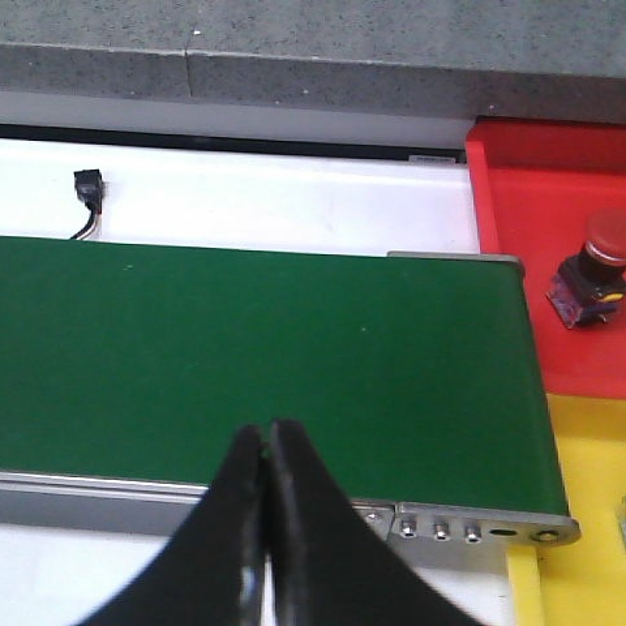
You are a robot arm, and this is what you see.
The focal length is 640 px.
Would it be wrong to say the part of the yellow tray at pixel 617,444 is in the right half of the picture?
No.

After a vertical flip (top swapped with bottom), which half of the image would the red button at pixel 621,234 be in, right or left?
Right.

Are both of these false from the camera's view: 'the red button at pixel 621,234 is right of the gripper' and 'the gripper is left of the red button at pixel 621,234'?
No.

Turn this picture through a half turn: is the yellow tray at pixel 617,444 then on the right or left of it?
Left.

